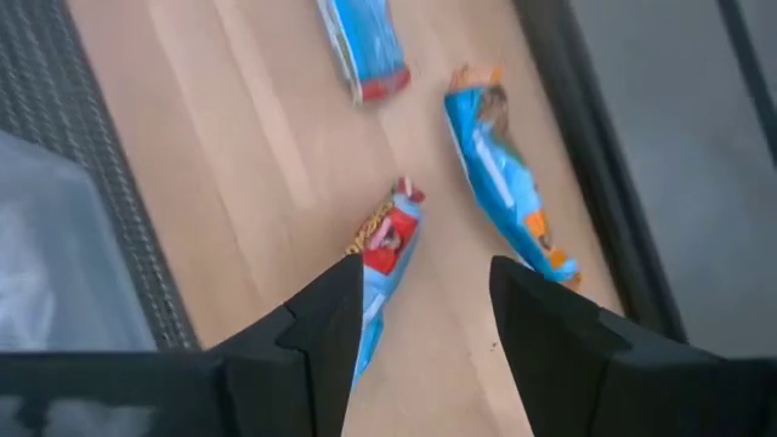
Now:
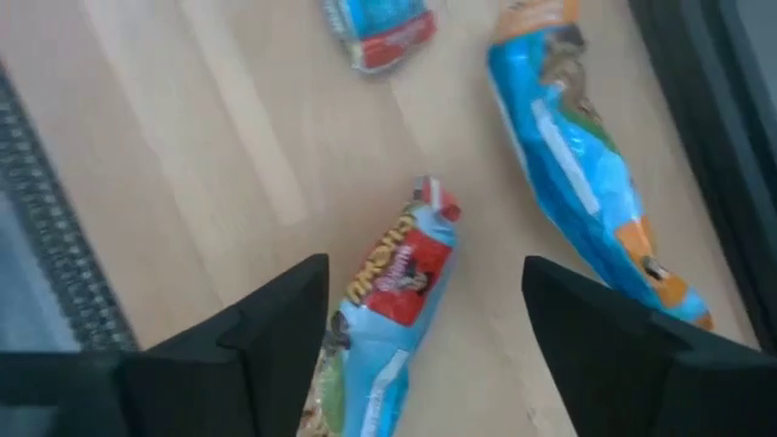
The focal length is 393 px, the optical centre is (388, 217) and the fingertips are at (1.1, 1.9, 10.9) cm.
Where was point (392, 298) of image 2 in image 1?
[377, 255]
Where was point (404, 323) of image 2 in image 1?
[384, 273]
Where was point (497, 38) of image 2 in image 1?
[451, 89]
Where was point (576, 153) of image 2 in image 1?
[499, 167]
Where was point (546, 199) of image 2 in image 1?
[480, 196]
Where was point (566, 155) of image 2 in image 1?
[493, 168]
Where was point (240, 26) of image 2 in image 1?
[276, 66]
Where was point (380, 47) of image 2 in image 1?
[374, 90]
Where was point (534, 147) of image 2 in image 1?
[473, 162]
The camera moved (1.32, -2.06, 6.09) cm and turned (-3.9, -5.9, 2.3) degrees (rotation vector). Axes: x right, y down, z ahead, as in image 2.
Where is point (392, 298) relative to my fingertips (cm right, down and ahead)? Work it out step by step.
Same point in image 1: (377, 255)
Lens distortion: small
Without the rotation = (377, 255) rotated by (3.9, 5.9, -2.3) degrees = (418, 228)
Disparity in y = 228 − 298 = -70 px
Pixels from centre = 228 − 217 = 11 px
Depth = (focal length × move down − pixels from centre × move ahead) ÷ disparity = (393 × (-2.06) − 11 × 6.09) ÷ (-70) = (-809.58 − 66.99) ÷ (-70) = -876.57 ÷ (-70) = 12.5 cm
Right of the camera = (x − centre x) × depth ÷ focal length = (392 − 388) × 12.5 ÷ 393 = 0.1 cm
Down from the camera = (y − centre y) × depth ÷ focal length = (298 − 217) × 12.5 ÷ 393 = 2.6 cm
Offset = (right, down, depth) − fingertips = (0.1, 2.6, 12.5) − (1.1, 1.9, 10.9) = (-1.0, 0.7, 1.6) cm
Would closing now pinch that exact spot? maybe
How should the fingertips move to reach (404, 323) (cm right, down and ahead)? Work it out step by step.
Same point in image 1: (384, 273)
Lens distortion: small
Without the rotation = (384, 273) rotated by (3.9, 5.9, -2.3) degrees = (426, 245)
Disparity in y = 245 − 323 = -78 px
Pixels from centre = 245 − 217 = 28 px
Depth = (focal length × move down − pixels from centre × move ahead) ÷ disparity = (393 × (-2.06) − 28 × 6.09) ÷ (-78) = (-809.58 − 170.52) ÷ (-78) = -980.1 ÷ (-78) = 12.6 cm
Right of the camera = (x − centre x) × depth ÷ focal length = (404 − 388) × 12.6 ÷ 393 = 0.5 cm
Down from the camera = (y − centre y) × depth ÷ focal length = (323 − 217) × 12.6 ÷ 393 = 3.4 cm
Offset = (right, down, depth) − fingertips = (0.5, 3.4, 12.6) − (1.1, 1.9, 10.9) = (-0.6, 1.5, 1.7) cm
Would closing now pinch that exact spot? no
